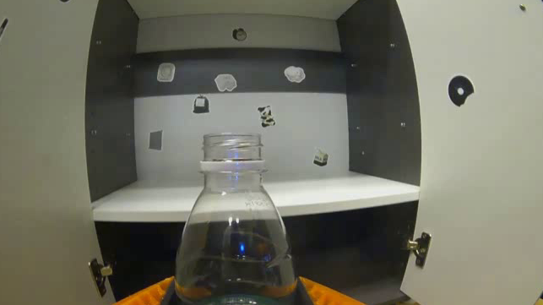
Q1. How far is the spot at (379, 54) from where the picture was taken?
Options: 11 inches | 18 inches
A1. 18 inches

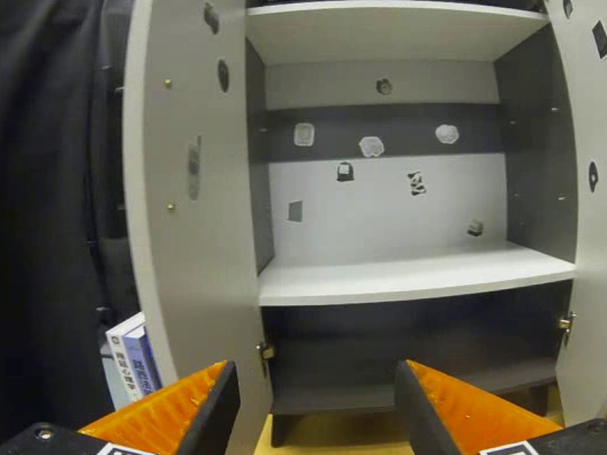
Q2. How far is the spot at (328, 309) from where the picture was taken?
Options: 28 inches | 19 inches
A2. 28 inches

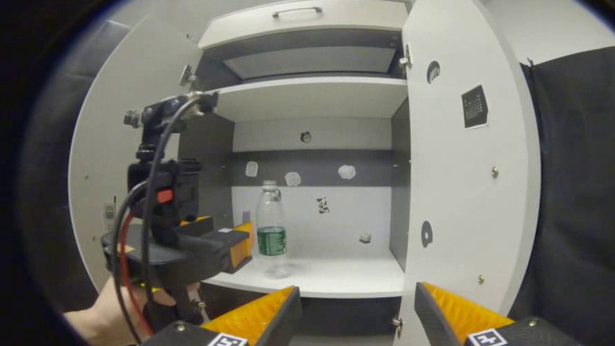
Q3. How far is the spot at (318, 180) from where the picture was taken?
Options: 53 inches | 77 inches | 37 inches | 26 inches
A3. 26 inches

